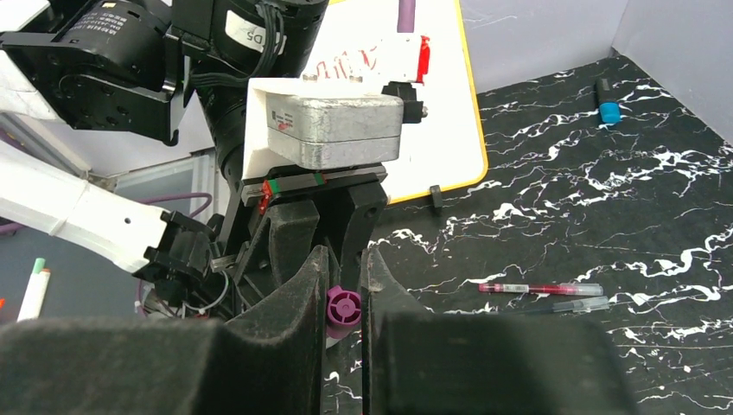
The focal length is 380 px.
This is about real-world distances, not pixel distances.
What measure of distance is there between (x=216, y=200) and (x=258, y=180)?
1.640 feet

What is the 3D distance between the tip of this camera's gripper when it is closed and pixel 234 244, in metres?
0.091

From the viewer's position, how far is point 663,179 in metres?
0.523

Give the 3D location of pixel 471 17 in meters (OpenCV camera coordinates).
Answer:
(0.169, -0.314, 0.603)

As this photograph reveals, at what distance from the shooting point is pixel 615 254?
47.2 cm

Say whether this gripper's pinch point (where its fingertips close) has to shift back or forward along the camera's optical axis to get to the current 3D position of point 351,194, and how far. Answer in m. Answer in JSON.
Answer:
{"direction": "forward", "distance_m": 0.035}

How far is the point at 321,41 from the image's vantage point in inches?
18.94

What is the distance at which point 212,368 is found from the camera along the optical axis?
37mm

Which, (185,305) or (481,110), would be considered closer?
(185,305)

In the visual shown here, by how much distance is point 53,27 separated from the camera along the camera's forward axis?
204 millimetres

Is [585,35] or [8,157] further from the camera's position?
[585,35]

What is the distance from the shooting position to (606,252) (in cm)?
47.5

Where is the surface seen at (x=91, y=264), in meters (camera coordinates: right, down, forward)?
(-0.441, 0.085, 0.592)

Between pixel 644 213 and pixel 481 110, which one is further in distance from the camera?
pixel 481 110

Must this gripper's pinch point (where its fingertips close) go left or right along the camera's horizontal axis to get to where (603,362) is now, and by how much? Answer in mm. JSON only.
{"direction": "right", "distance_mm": 28}

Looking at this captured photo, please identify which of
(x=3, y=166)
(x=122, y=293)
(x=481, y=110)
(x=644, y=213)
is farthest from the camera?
(x=481, y=110)

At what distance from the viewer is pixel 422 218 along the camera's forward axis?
54.6 centimetres

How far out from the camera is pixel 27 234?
2.141 ft

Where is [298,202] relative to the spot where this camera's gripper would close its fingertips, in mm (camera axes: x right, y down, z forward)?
(-23, -22, 20)

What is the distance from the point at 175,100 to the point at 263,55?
6.6cm

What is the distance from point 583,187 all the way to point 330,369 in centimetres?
42.8

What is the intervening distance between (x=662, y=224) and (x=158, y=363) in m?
0.609

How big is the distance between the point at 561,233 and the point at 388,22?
35.7 centimetres

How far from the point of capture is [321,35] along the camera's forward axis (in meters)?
0.479

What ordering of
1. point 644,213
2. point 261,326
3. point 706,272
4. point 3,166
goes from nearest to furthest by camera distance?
point 261,326, point 3,166, point 706,272, point 644,213

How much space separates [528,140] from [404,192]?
0.767ft

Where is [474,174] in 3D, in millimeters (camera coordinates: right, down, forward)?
(150, -52, 523)
